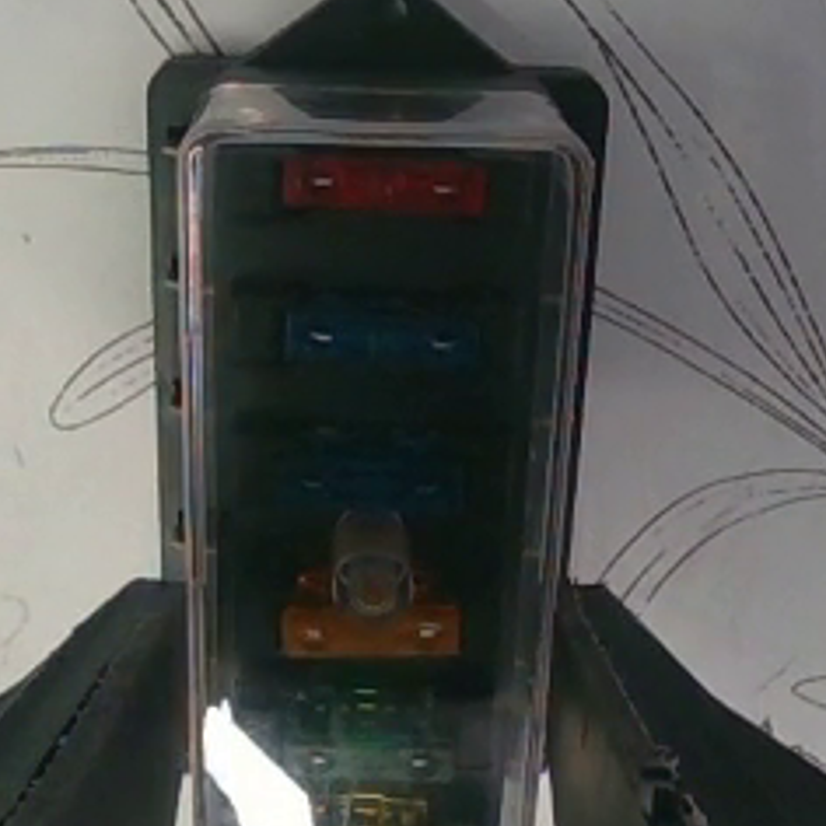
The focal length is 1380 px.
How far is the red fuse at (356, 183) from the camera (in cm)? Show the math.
Real span ≈ 1.9 cm
Opposite edges: (284, 179), (483, 191)
Span in the image = √((483 − 284)² + (191 − 179)²) = 199 px
Depth = focal length × real span ÷ span in the image = 1380 × 1.9 ÷ 199 = 13.2 cm
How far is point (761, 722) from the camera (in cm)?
19.5
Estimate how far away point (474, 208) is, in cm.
13.1
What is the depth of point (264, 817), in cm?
15.4
